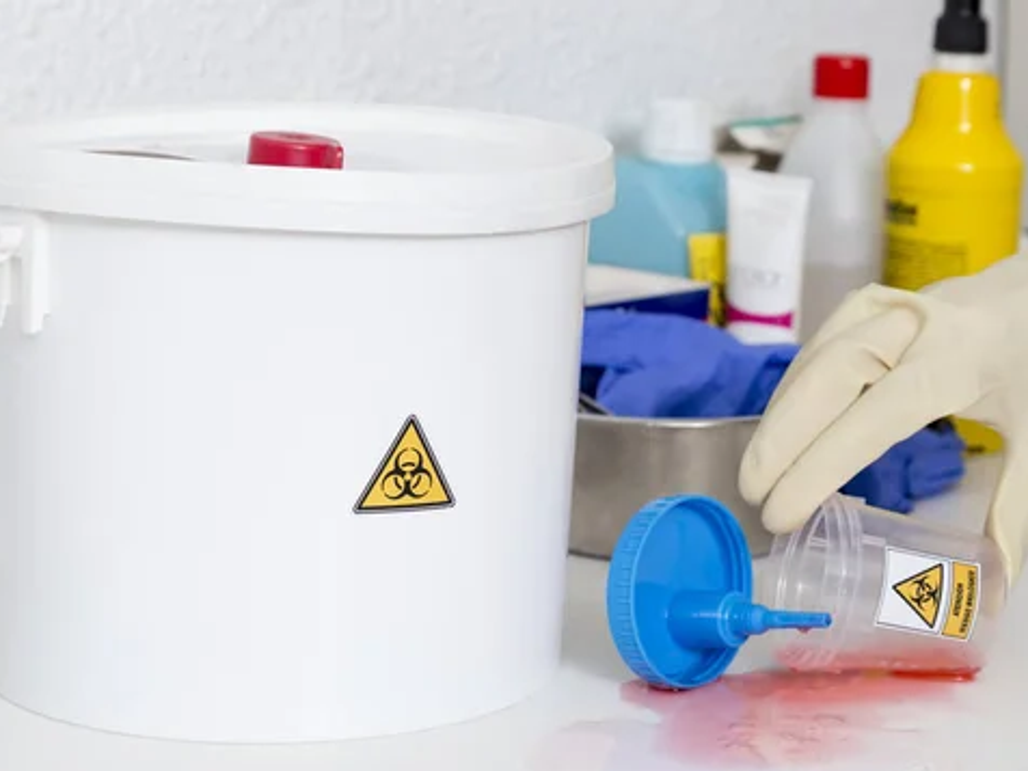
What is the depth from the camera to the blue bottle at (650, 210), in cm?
155.2
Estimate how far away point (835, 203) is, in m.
1.567
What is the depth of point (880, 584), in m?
1.193
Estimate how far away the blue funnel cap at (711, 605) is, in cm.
115.9
